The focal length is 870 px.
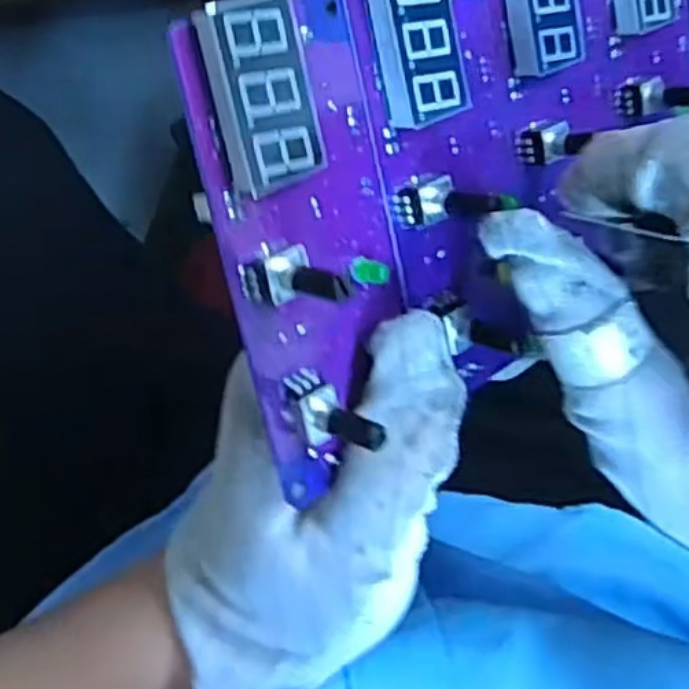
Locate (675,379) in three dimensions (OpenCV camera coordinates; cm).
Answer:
(6.8, 0.5, 19.3)

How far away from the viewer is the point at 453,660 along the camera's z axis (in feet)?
0.891

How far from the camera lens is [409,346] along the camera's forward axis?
0.669 ft

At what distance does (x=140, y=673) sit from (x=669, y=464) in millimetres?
162

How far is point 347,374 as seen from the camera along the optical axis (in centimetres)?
21.3

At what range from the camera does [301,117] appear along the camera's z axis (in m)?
0.180

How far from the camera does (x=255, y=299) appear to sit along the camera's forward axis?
0.192 metres

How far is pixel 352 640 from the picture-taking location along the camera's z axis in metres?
0.231

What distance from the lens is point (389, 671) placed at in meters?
0.264

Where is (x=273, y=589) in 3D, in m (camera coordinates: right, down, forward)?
(-0.019, 0.058, 0.229)

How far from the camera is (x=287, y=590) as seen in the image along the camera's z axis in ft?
0.744

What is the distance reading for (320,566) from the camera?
219 mm

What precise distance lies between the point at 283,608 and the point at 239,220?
0.102 m

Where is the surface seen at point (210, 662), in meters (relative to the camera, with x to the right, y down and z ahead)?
(-0.038, 0.082, 0.252)
